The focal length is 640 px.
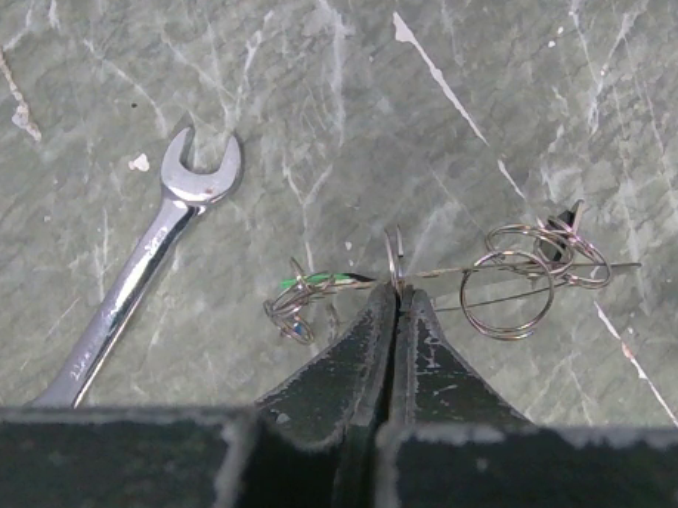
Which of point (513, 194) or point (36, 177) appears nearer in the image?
point (513, 194)

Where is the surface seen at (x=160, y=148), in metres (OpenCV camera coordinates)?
(-0.106, -0.064, 0.401)

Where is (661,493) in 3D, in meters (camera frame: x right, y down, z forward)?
(0.016, 0.012, 0.030)

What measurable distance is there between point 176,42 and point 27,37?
0.10 m

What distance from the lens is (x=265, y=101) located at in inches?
15.52

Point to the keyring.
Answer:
(396, 262)

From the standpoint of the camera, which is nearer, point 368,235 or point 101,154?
point 368,235

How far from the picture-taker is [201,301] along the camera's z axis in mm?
385

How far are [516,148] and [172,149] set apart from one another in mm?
205

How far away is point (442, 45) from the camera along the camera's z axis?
1.251ft

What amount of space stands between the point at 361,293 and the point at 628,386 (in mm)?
159

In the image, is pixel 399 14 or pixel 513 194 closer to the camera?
pixel 513 194

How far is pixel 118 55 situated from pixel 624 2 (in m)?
0.32

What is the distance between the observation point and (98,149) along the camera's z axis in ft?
1.33

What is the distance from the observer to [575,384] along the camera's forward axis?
345mm

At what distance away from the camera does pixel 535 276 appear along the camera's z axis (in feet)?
1.17

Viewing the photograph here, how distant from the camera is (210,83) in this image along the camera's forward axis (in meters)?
0.40

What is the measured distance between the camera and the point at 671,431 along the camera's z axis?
0.106 feet
